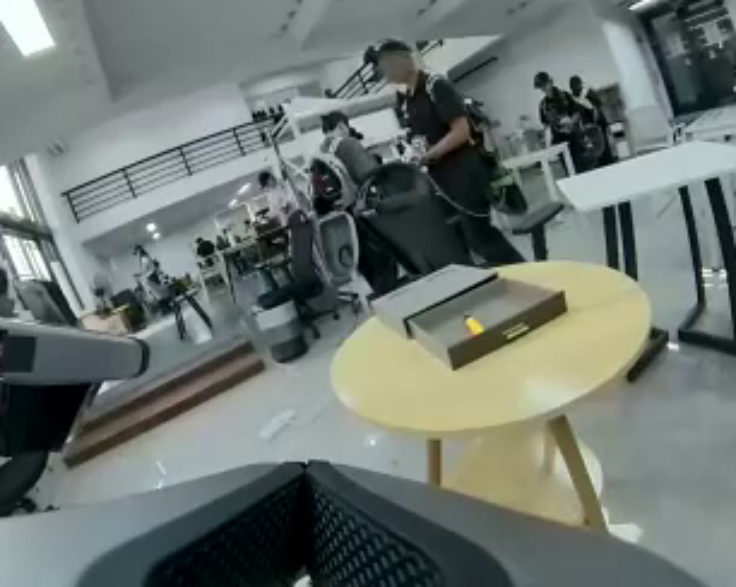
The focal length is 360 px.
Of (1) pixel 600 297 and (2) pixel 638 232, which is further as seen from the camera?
(2) pixel 638 232

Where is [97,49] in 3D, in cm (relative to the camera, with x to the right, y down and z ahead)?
(-196.4, -185.0, 194.5)

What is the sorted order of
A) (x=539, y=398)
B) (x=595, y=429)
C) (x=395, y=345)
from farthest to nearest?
(x=595, y=429) > (x=395, y=345) > (x=539, y=398)

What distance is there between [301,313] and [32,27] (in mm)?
2952

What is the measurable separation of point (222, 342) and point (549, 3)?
6193 mm

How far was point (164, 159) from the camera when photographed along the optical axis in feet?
13.682

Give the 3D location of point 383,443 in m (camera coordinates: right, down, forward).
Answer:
(0.078, 0.654, 1.528)

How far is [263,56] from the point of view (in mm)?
3182

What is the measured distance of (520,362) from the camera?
527 millimetres

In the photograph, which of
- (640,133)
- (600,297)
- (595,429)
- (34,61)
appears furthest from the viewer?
(640,133)

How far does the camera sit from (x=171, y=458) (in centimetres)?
195.5

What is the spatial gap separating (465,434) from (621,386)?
4.158 ft

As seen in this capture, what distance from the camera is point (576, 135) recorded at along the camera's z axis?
12.125 ft

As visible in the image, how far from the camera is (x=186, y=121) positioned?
4.233m

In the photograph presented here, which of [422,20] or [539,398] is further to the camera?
[422,20]

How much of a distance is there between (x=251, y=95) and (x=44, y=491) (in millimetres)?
5052

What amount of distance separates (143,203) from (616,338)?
507.6 cm

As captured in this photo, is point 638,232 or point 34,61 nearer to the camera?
point 34,61

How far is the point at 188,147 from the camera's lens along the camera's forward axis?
13.903 feet

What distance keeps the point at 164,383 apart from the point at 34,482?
5.427 ft

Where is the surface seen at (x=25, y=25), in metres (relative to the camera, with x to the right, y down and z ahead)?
(-1.640, -1.347, 1.058)

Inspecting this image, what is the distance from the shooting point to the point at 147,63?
2505mm

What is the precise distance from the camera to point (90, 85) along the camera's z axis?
7.598 feet
